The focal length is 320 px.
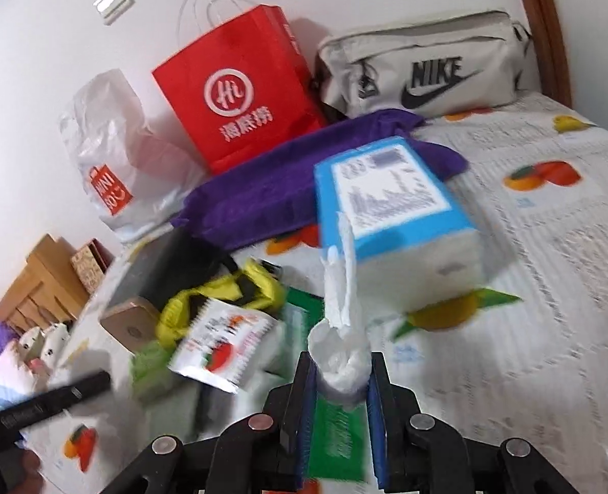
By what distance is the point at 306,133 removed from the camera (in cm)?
51.1

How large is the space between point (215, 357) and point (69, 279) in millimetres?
1009

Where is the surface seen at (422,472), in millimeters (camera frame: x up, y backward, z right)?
(-51, -54, 26)

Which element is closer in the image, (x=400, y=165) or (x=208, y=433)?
(x=208, y=433)

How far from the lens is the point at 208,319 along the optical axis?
215mm

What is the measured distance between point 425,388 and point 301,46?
23.94 inches

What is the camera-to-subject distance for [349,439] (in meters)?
0.13

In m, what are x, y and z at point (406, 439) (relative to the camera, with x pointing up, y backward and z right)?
(-0.048, -0.064, 0.025)

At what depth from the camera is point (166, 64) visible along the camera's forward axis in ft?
1.48

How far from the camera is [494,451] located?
0.06 metres

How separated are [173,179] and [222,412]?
0.47 m

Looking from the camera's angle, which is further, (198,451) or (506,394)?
(506,394)

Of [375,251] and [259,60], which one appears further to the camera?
[259,60]

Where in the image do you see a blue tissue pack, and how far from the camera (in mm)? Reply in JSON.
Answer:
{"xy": [396, 210], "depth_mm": 186}

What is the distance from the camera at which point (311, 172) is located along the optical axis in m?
0.44

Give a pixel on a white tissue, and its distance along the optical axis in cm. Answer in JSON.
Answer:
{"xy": [343, 338], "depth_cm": 10.5}

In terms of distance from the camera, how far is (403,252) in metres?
0.17

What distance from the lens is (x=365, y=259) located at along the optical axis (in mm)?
168

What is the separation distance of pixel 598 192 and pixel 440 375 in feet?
0.74
